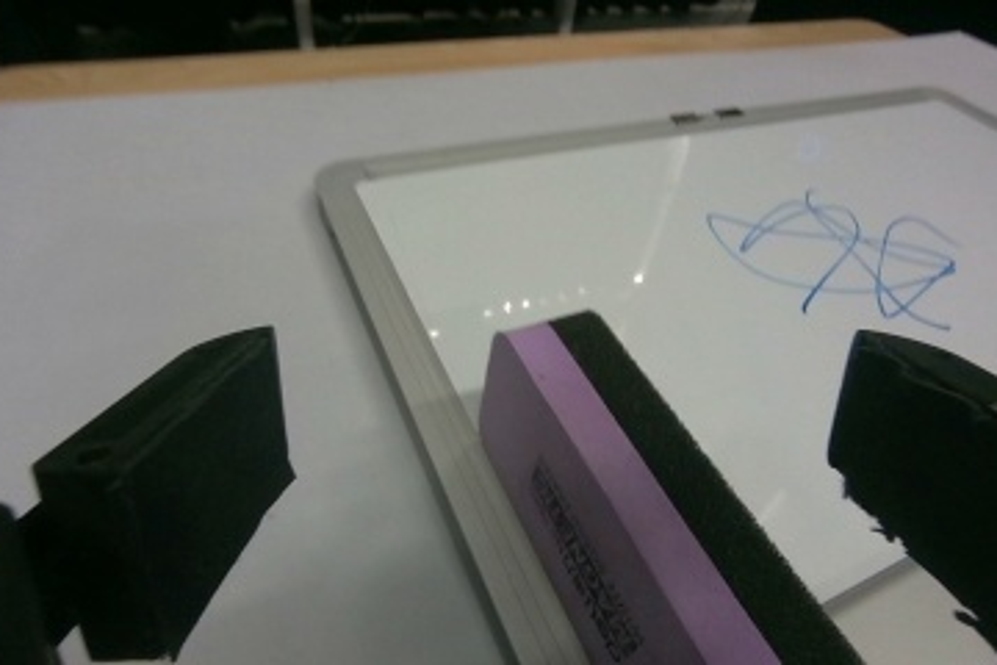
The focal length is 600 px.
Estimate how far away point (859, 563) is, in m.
0.17
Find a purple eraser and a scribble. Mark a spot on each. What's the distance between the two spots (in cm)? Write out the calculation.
Purple eraser: pixel (654, 608), depth ~ 11.7 cm
Scribble: pixel (804, 247), depth ~ 27.8 cm
Gap in the image plane ~ 14.5 cm
Depth gap = 27.8 - 11.7 = 16.1 cm
Total distance = sqrt(gap in the image plane**2 + depth gap**2) = sqrt(14.5**2 + 16.1**2) = 21.7 cm
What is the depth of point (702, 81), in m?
0.42
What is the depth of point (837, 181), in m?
0.33
